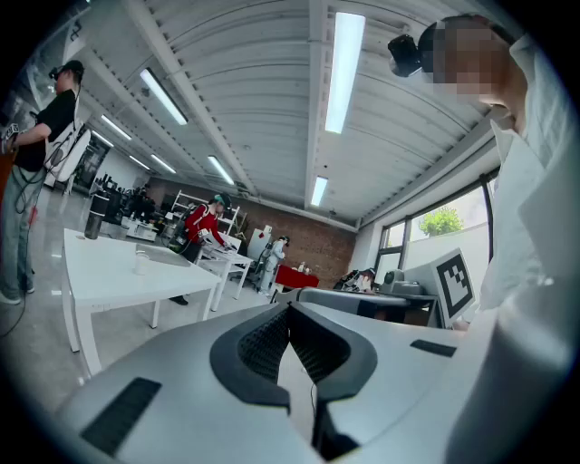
* **lens-to-spot at (185, 173) distance:** 4.7 m
* **3D distance between the spot at (345, 171) and the spot at (272, 214):** 3.0 m
* **distant one of the spot at (345, 171), the spot at (399, 137):** the spot at (345, 171)
* **camera depth of the spot at (215, 262):** 2.0 m
* **viewer distance to the spot at (262, 199):** 4.6 m
* **depth of the spot at (280, 153):** 2.6 m
